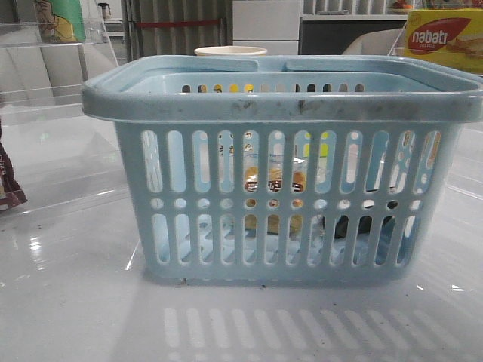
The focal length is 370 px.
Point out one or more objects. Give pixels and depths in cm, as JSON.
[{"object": "clear acrylic right shelf", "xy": [398, 50], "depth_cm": 66.6}, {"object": "yellow popcorn paper cup", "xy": [228, 50], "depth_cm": 68.0}, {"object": "yellow nabati wafer box", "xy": [450, 37], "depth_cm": 59.1}, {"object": "red biscuit snack packet", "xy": [12, 194], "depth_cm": 46.9}, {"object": "grey armchair", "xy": [380, 41], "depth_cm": 162.8}, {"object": "clear acrylic display shelf", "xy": [63, 154], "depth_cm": 66.4}]
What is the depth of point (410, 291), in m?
0.338
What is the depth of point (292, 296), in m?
0.334
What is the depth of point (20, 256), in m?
0.389
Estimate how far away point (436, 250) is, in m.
0.396
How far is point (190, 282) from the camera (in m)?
0.352
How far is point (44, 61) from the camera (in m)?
1.603
